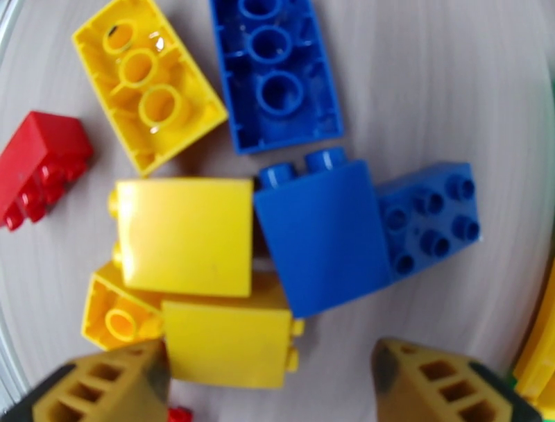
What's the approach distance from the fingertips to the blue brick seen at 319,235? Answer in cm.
The blue brick seen at 319,235 is 0.9 cm ahead.

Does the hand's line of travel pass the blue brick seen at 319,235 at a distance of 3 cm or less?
no

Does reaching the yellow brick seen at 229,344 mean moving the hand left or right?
Hmm, left.

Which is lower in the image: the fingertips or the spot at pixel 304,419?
In the image, the spot at pixel 304,419 appears lower than the fingertips.

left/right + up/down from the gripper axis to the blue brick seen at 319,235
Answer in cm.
The gripper should go 0.9 cm to the right and 4.4 cm up.

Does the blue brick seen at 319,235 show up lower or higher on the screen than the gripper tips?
The blue brick seen at 319,235 is higher in the shot.

